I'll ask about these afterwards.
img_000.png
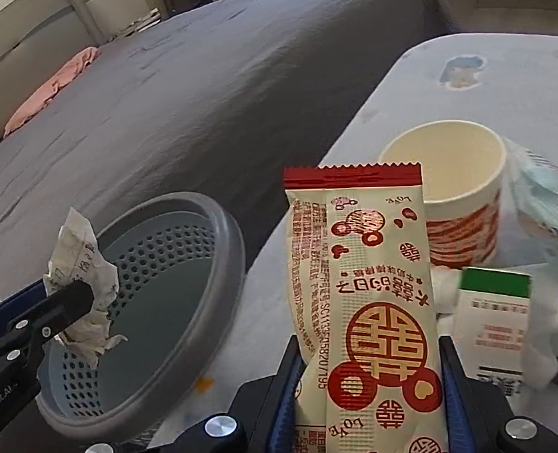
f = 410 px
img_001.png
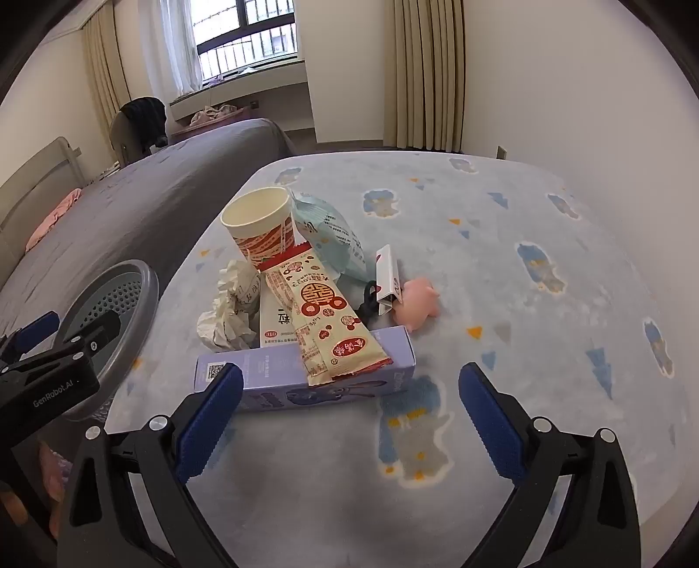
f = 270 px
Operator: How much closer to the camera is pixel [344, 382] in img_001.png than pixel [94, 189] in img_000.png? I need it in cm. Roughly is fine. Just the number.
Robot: 38
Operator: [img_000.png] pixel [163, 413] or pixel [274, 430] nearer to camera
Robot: pixel [274, 430]
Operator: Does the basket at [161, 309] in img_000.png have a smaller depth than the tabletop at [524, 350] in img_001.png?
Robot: no
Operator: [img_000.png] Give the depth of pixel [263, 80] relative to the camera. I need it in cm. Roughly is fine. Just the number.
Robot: 64
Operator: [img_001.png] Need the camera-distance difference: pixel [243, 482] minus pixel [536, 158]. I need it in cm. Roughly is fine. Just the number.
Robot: -53
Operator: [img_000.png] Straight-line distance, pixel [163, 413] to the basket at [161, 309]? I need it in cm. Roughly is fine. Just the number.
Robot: 26
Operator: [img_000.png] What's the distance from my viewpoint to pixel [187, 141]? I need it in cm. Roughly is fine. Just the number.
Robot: 57
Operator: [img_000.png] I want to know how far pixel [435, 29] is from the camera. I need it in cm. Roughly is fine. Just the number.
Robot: 98
